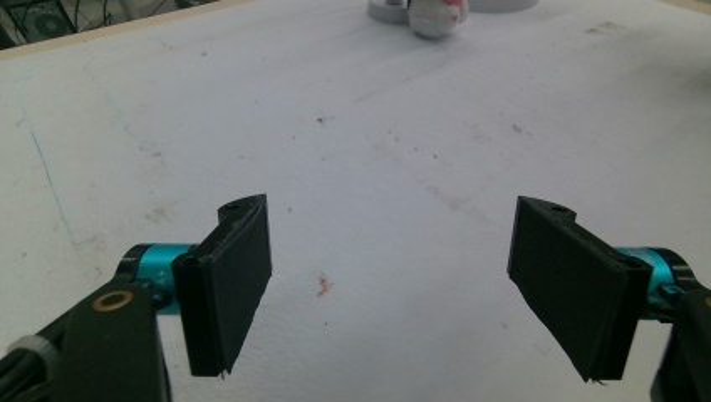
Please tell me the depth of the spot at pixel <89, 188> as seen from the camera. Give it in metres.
I'd estimate 0.217 m.
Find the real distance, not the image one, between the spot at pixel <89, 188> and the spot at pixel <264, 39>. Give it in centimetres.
Looks like 22.0 cm.
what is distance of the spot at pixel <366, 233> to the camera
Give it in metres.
The camera is 0.200 m from the spot at pixel <366, 233>.
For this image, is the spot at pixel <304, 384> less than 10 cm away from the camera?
Nope
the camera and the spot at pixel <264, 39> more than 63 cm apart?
Nope
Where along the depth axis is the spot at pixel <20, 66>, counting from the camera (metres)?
It's roughly 0.316 m from the lens.
